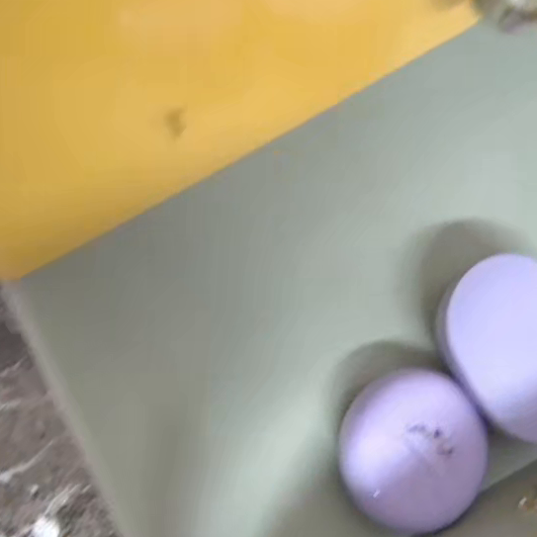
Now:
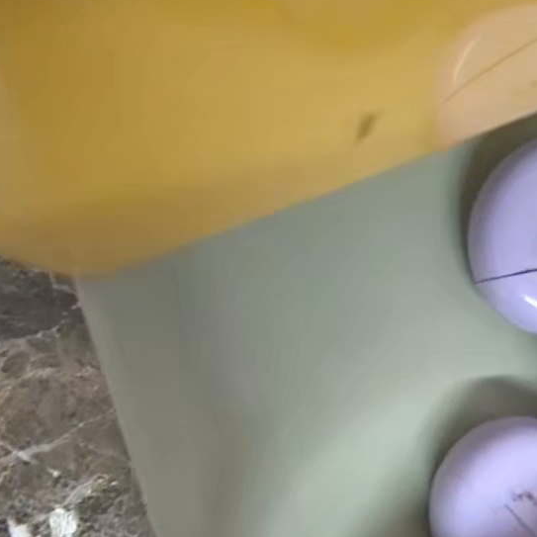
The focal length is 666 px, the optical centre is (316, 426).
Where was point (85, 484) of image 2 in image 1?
[61, 493]
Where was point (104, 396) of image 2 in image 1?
[67, 415]
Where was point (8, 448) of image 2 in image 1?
out of view
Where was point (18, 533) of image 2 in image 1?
out of view
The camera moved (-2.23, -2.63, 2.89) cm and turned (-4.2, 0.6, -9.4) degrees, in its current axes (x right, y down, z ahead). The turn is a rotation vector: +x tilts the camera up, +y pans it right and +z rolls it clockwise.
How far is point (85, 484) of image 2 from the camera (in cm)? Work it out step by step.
Same point in image 1: (61, 493)
Lens distortion: small
Corrected for the turn = (61, 493) rotated by (4.2, -0.6, 9.4) degrees = (50, 401)
Shift in y = 401 − 484 = -83 px
Pixels from centre = 401 − 426 = -25 px
Depth = (focal length × move down − pixels from centre × move ahead) / shift = (666 × (-2.63) − (-25) × 2.89) / (-83) = (-1751.58 − (-72.25)) / (-83) = -1679.33 / (-83) = 20.2 cm
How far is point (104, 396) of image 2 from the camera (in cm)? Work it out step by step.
Same point in image 1: (67, 415)
Lens distortion: small
Corrected for the turn = (67, 415) rotated by (4.2, -0.6, 9.4) degrees = (67, 324)
Shift in y = 324 − 396 = -72 px
Pixels from centre = 324 − 426 = -102 px
Depth = (focal length × move down − pixels from centre × move ahead) / shift = (666 × (-2.63) − (-102) × 2.89) / (-72) = (-1751.58 − (-294.78)) / (-72) = -1456.8 / (-72) = 20.2 cm
